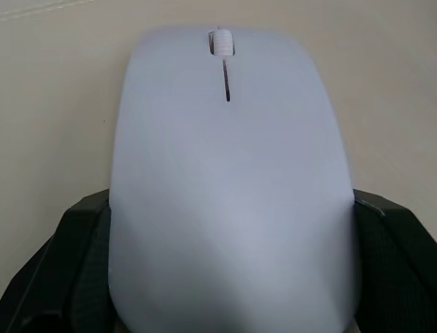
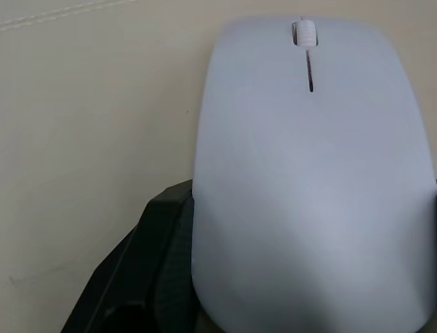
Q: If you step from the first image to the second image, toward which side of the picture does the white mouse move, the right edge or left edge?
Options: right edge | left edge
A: right edge
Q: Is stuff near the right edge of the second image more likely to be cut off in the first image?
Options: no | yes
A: no
